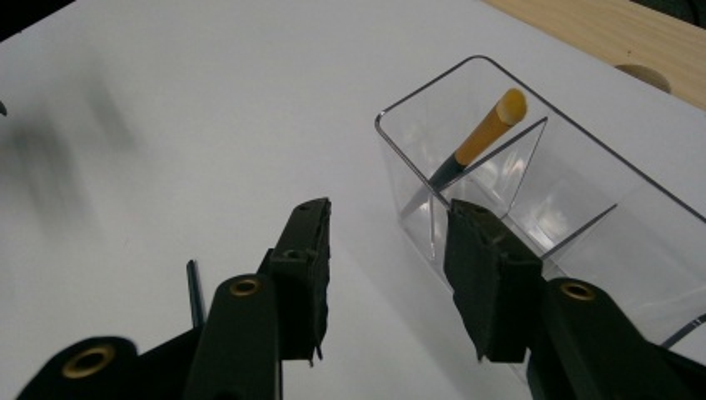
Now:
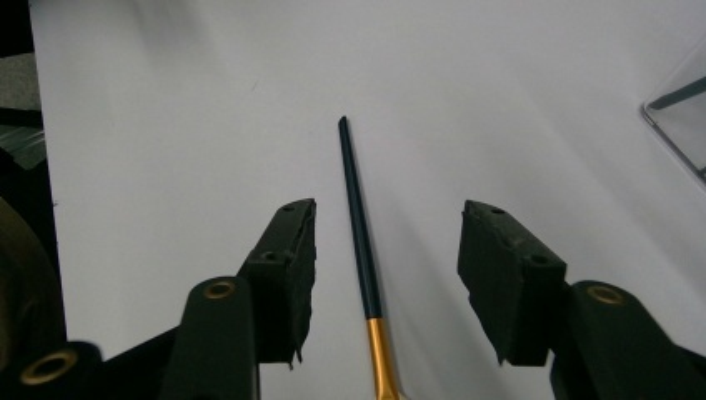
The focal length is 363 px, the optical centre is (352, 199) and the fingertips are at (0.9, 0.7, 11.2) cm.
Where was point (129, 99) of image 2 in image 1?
[27, 267]
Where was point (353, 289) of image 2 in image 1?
out of view
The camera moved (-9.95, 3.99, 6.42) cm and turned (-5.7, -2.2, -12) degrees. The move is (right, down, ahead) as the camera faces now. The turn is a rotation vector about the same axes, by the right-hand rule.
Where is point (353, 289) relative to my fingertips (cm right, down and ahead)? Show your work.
Same point in image 1: out of view, so can't triangulate
Depth by eye ≈ 16.8 cm
Right of the camera = (x - centre x) · depth / focal length = (353 - 352) · 16.8 / 363 = 0.0 cm
Down from the camera = (y - centre y) · depth / focal length = (289 - 199) · 16.8 / 363 = 4.2 cm
Offset = (right, down, depth) - fingertips = (0.0, 4.2, 16.8) - (0.9, 0.7, 11.2) = (-0.9, 3.5, 5.6) cm
Would the fingertips close on that exact spot? no
